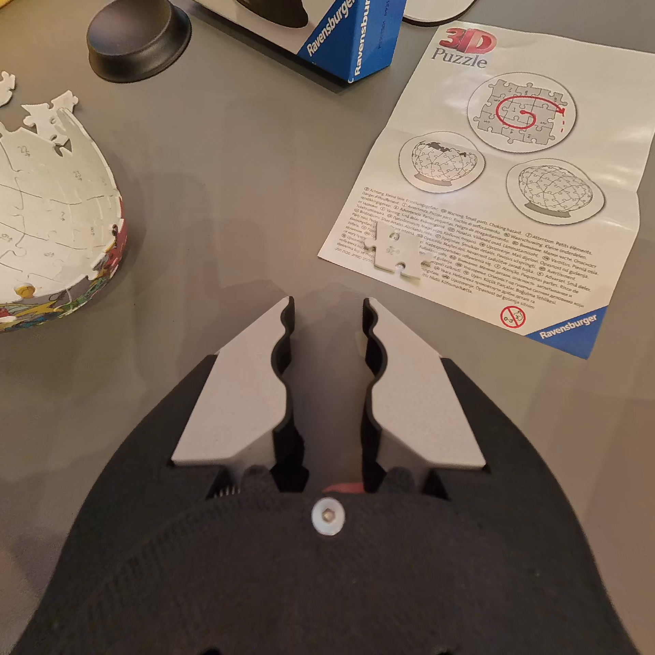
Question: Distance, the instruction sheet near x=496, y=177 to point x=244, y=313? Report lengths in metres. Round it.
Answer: ~0.17m

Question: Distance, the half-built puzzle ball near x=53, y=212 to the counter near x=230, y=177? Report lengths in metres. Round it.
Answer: ~0.12m

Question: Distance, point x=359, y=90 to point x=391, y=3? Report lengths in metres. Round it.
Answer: ~0.04m

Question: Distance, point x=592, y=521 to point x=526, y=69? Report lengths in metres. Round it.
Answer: ~0.26m

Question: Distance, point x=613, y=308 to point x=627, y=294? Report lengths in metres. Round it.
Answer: ~0.01m

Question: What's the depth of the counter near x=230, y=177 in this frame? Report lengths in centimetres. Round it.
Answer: ~19cm

